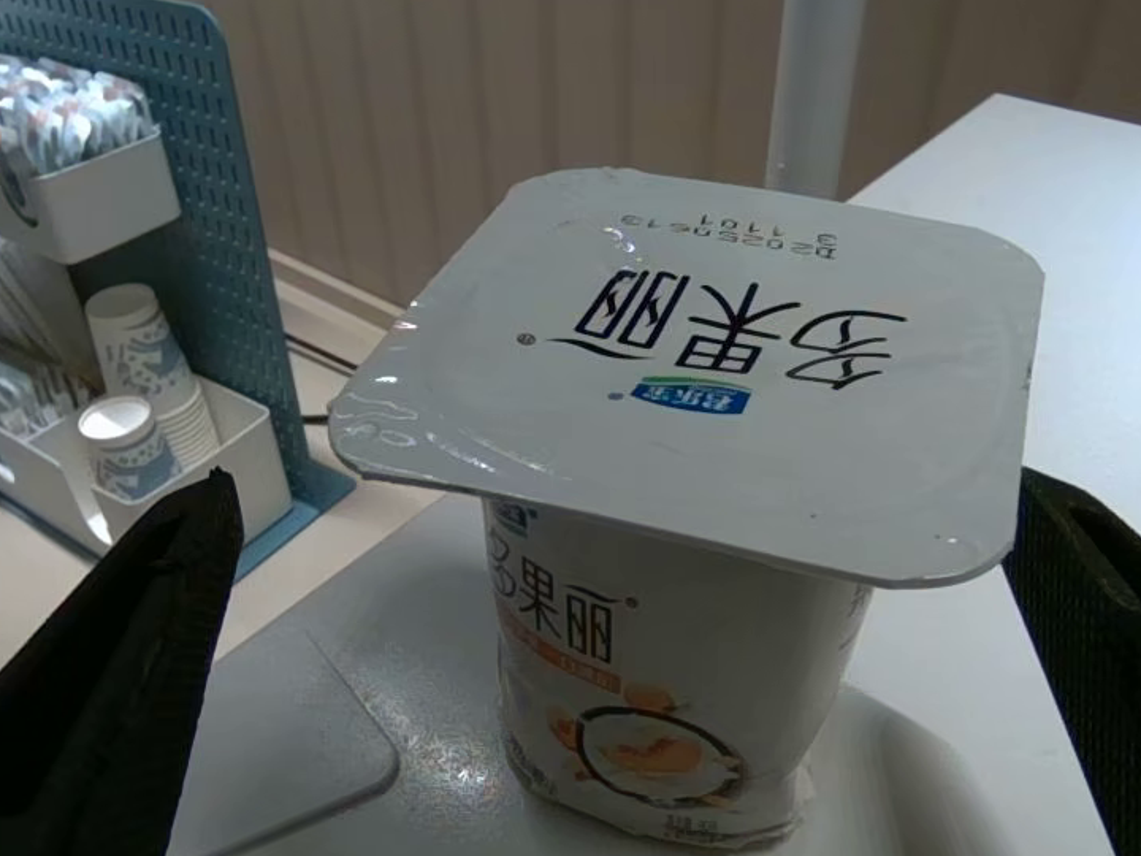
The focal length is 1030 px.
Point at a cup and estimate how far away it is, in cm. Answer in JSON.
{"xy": [143, 360], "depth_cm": 81.3}
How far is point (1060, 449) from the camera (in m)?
0.187
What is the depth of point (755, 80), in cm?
70.5
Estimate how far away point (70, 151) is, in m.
0.680
